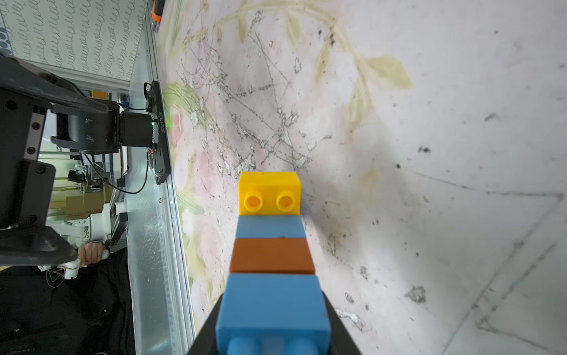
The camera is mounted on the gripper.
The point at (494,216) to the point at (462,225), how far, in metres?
0.011 m

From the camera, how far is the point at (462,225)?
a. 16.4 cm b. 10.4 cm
b

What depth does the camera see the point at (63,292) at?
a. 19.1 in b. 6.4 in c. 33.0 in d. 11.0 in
c

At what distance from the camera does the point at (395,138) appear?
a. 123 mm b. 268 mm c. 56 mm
a

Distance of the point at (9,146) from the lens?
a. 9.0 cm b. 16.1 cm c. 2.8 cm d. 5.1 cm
b

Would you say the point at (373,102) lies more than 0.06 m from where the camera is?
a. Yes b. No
a

